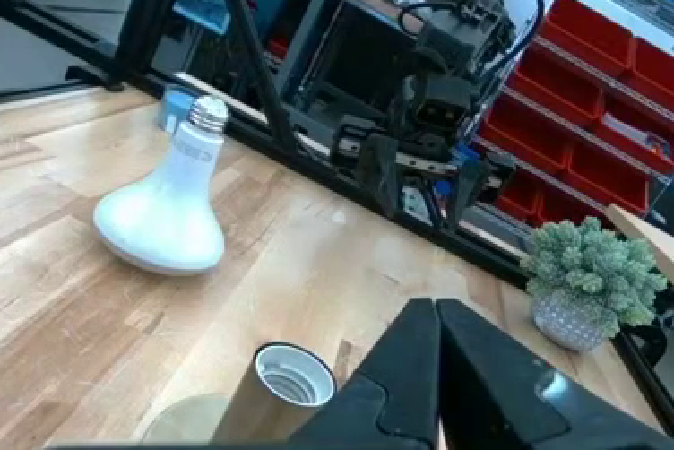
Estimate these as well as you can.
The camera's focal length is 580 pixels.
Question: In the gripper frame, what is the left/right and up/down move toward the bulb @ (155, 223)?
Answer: 16.5 cm left; 8.4 cm down

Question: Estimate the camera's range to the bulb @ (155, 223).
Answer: about 38.9 cm

